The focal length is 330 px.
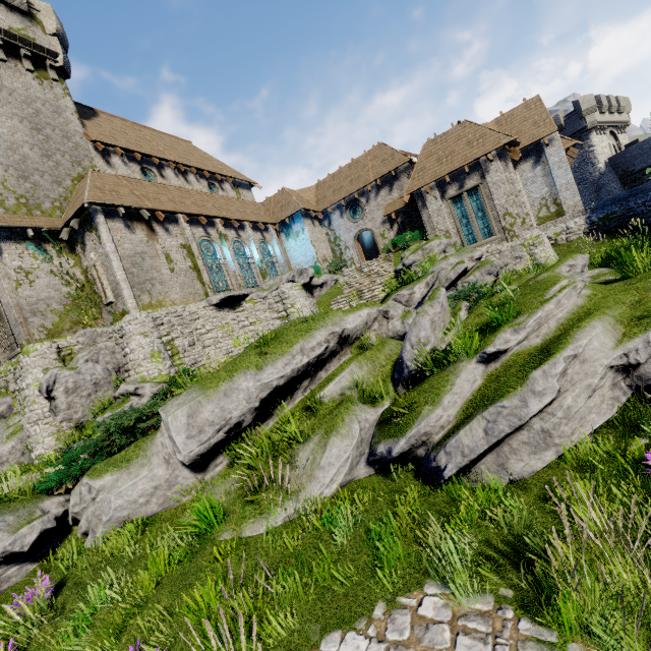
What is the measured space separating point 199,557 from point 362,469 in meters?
3.61

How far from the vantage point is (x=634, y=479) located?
4.72 metres

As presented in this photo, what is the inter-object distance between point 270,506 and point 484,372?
16.9 ft

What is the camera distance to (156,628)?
4.83m

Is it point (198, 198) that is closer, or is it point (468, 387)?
point (468, 387)

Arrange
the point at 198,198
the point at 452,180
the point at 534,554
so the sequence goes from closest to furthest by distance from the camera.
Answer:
the point at 534,554
the point at 452,180
the point at 198,198

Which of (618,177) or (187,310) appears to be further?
(618,177)

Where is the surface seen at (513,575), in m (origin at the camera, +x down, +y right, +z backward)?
(3.18, 2.39, -4.14)

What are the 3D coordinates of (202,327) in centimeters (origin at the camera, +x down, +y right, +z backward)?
(9, -710, -1886)

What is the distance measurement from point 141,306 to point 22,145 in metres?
10.7

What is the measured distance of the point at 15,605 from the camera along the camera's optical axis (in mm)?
5672

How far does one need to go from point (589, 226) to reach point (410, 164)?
1319cm

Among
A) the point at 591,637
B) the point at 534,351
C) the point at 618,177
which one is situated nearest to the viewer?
the point at 591,637

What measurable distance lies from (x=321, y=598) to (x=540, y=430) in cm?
434

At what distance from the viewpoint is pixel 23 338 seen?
612 inches

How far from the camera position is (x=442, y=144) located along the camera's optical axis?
22500mm

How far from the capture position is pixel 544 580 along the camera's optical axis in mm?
3525

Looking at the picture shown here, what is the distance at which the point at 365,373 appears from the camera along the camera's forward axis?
9227 mm

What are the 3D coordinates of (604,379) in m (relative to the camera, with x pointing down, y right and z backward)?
(0.94, 4.82, -5.62)

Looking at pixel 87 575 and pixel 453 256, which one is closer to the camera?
pixel 87 575

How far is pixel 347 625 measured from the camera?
4.16 metres

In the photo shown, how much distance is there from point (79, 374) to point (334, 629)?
14.9 metres

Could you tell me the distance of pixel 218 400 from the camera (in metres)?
8.02
